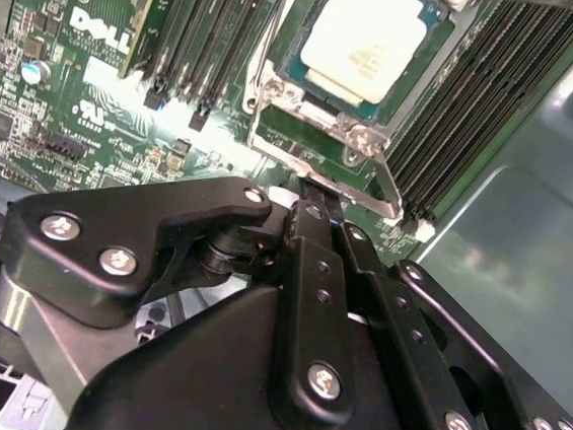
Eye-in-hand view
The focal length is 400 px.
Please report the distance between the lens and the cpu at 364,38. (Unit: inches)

6.6 inches, roughly.

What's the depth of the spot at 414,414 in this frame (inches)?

It's about 2.7 inches away.

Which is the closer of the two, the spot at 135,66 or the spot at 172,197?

The spot at 172,197 is the nearer one.

